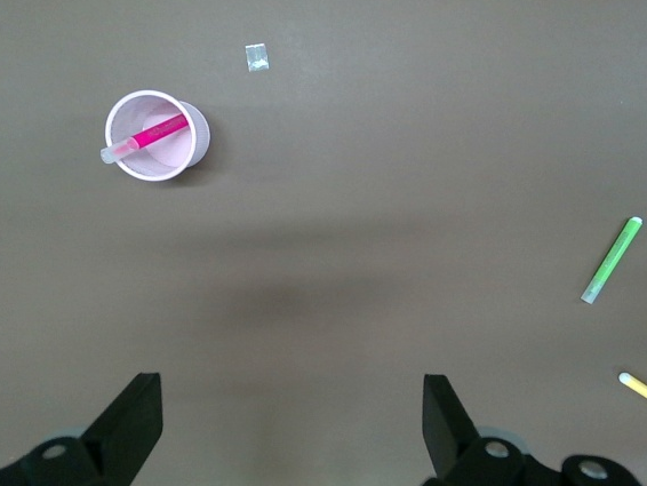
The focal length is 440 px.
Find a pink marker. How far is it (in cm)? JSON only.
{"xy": [114, 153], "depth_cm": 44.4}
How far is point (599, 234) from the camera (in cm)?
59.5
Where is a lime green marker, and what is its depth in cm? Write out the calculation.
Location: (632, 225)
Endpoints: (585, 301), (638, 217)
Apparent size = √((638 - 585)² + (301 - 217)²) = 99 px
Real size ≈ 13.2 cm
Depth = focal length · real size / apparent size = 440 · 13.2 / 99 = 58.7 cm
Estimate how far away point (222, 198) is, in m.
0.553
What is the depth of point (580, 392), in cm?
64.1
